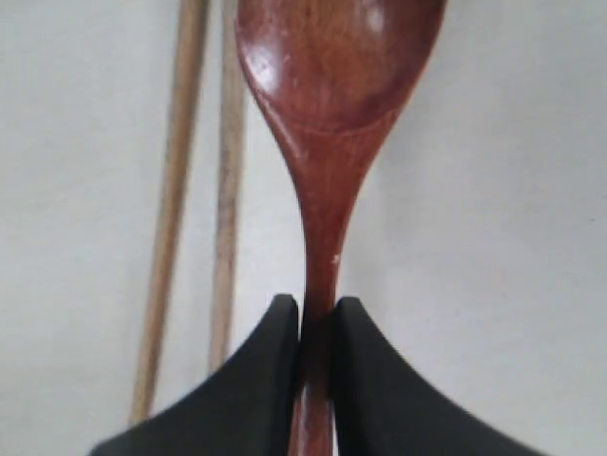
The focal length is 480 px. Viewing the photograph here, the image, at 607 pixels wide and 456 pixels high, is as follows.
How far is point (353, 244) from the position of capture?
0.151 metres

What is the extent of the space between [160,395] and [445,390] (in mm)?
102

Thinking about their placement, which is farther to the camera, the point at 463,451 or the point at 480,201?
the point at 480,201

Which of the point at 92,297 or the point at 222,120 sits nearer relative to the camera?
the point at 222,120

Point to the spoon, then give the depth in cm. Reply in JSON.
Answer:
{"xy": [336, 82], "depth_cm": 10.1}

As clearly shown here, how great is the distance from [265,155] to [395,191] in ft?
0.133

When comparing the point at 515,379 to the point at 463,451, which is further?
the point at 515,379

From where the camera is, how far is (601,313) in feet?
0.481

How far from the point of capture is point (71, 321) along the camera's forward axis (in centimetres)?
17.9

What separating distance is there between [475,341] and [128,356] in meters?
0.121

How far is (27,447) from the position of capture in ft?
0.668

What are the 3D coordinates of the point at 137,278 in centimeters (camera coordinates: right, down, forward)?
(-5.7, 1.8, 16.8)

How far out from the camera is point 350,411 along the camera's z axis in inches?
2.80

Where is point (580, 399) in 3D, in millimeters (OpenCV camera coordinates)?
(88, 55, 157)

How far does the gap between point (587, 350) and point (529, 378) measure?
0.064 feet

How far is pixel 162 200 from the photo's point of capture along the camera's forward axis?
6.13 inches

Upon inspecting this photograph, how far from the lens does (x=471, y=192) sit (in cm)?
14.0

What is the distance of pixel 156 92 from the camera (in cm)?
14.4
